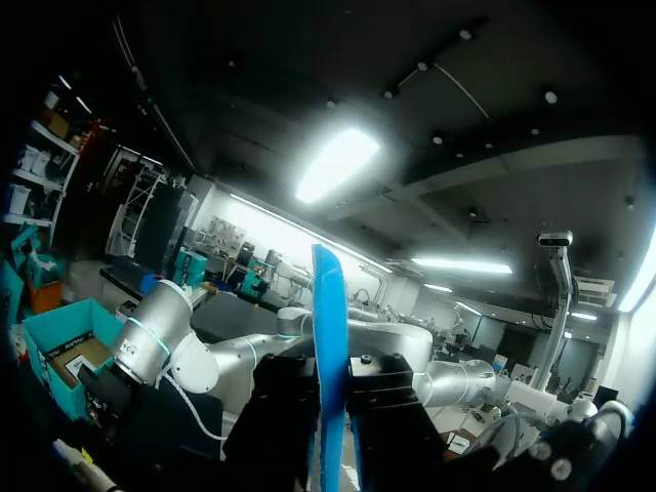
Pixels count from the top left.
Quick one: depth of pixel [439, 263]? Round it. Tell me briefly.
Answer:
The estimated depth of pixel [439, 263] from the camera is 347 cm.
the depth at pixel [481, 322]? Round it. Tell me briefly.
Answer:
Along the camera's viewing axis, pixel [481, 322] is 517 cm out.
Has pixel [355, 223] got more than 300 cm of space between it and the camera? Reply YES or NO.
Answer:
YES
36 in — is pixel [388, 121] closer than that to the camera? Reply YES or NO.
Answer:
NO
